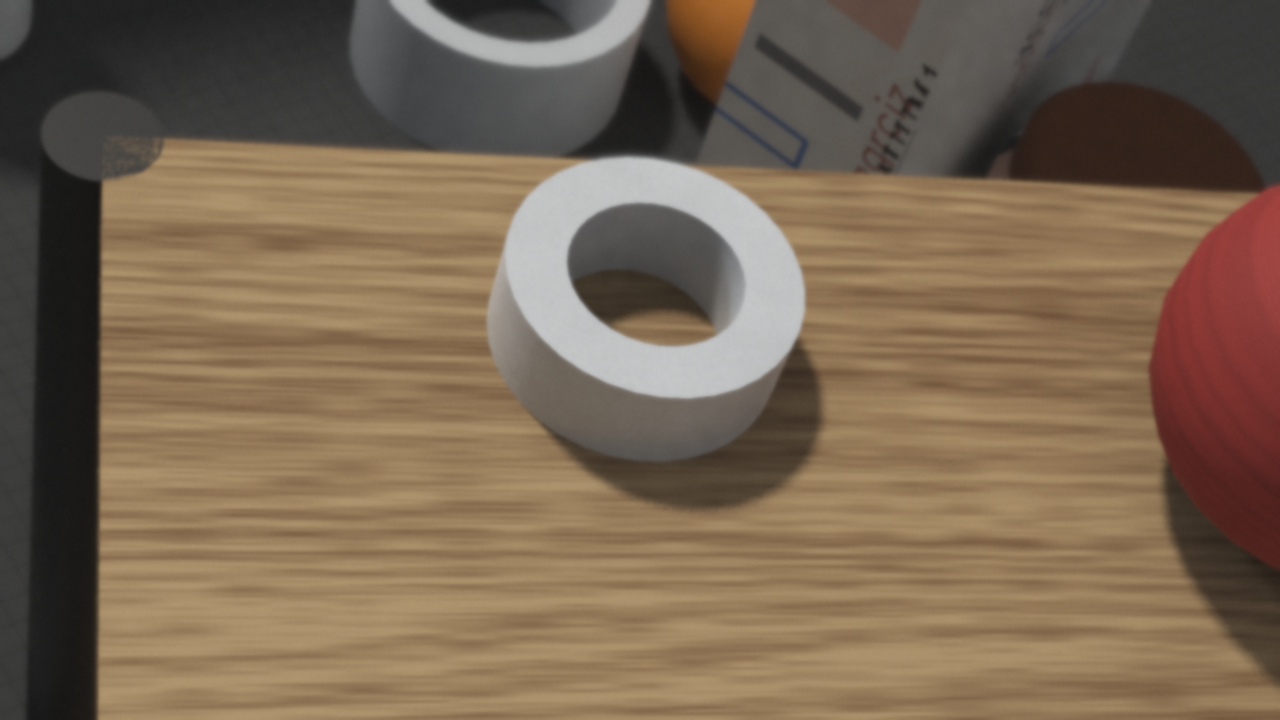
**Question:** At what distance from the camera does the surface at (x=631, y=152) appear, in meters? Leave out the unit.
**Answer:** 0.794

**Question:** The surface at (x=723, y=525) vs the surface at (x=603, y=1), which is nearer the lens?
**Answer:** surface at (x=723, y=525)

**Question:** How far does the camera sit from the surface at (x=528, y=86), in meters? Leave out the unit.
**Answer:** 0.747

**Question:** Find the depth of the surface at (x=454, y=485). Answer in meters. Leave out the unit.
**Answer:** 0.385

